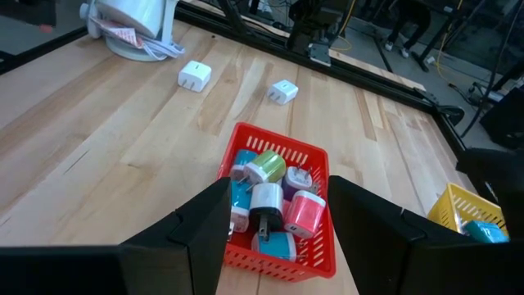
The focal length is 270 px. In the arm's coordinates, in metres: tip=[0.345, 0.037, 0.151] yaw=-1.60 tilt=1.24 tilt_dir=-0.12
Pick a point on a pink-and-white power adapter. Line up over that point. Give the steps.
Pink-and-white power adapter: pixel (308, 204)
Going straight down, the gripper lands: below the picture
Error right in the picture ≈ 0.062 m
Error up in the picture ≈ 0.082 m
Picture right, in the arm's axes = (cos(yaw), sin(yaw)) = (cos(-1.60), sin(-1.60)) = (-0.029, -1.000)
Picture up, in the arm's axes = (-sin(yaw), cos(yaw)) = (1.000, -0.029)
Move = error right × picture right + error up × picture up = 0.062 × (-0.029, -1.000) + 0.082 × (1.000, -0.029) = (0.080, -0.064) m
Target = tip + move = (0.345, 0.037) + (0.080, -0.064) = (0.425, -0.027) m
Distance to move = √(0.080² + (-0.064)²) = 0.102 m
Already lined up (within 0.02 m)? 0.102 ≥ 0.02, so no
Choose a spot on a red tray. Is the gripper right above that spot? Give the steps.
Red tray: pixel (251, 138)
Going straight down, the gripper lands: below the picture
Error right in the picture ≈ 0.007 m
Error up in the picture ≈ 0.172 m
Picture right, in the arm's axes = (cos(yaw), sin(yaw)) = (cos(-1.60), sin(-1.60)) = (-0.029, -1.000)
Picture up, in the arm's axes = (-sin(yaw), cos(yaw)) = (1.000, -0.029)
Move = error right × picture right + error up × picture up = 0.007 × (-0.029, -1.000) + 0.172 × (1.000, -0.029) = (0.172, -0.012) m
Target = tip + move = (0.345, 0.037) + (0.172, -0.012) = (0.517, 0.025) m
Distance to move = √(0.172² + (-0.012)²) = 0.172 m
Lined up (within 0.02 m)? 0.172 ≥ 0.02, so no
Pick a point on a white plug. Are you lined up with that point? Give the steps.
White plug: pixel (195, 73)
Going straight down, the gripper lands: below the picture
Error right in the picture ≈ -0.085 m
Error up in the picture ≈ 0.317 m
Picture right, in the arm's axes = (cos(yaw), sin(yaw)) = (cos(-1.60), sin(-1.60)) = (-0.029, -1.000)
Picture up, in the arm's axes = (-sin(yaw), cos(yaw)) = (1.000, -0.029)
Move = error right × picture right + error up × picture up = -0.085 × (-0.029, -1.000) + 0.317 × (1.000, -0.029) = (0.319, 0.076) m
Target = tip + move = (0.345, 0.037) + (0.319, 0.076) = (0.664, 0.113) m
Distance to move = √(0.319² + 0.076²) = 0.328 m
Lined up (within 0.02 m)? 0.328 ≥ 0.02, so no
